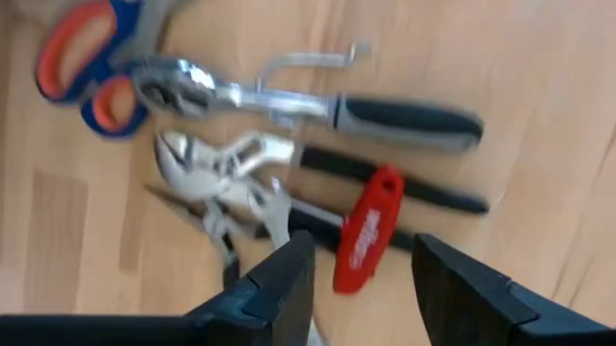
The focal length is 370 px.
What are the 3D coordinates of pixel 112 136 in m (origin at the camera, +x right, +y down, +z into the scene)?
(-0.127, -0.024, 0.241)

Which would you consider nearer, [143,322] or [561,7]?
[143,322]

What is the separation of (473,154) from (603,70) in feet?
0.26

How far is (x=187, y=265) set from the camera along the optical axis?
247mm

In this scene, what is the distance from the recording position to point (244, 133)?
0.755 ft

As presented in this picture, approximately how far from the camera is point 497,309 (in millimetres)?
60

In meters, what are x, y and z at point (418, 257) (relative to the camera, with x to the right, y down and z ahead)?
(0.030, 0.023, 0.095)

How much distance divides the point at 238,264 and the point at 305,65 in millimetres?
133

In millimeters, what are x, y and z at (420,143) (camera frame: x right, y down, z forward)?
(61, -16, 195)

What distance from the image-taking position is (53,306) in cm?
26.8

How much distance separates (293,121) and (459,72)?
99 mm

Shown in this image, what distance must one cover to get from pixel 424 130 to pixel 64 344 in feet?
0.60

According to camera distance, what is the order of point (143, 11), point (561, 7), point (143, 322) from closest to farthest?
1. point (143, 322)
2. point (561, 7)
3. point (143, 11)

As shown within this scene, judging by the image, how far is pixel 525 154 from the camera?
0.665 feet

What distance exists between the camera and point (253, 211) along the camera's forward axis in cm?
22.8

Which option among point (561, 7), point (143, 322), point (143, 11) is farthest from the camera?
point (143, 11)

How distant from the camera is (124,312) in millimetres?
259

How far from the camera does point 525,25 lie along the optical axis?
0.20m

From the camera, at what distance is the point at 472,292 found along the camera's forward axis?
66 mm

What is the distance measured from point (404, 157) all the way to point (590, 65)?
0.361 feet

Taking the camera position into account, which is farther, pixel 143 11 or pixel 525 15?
pixel 143 11

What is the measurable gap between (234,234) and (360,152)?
9.8 centimetres
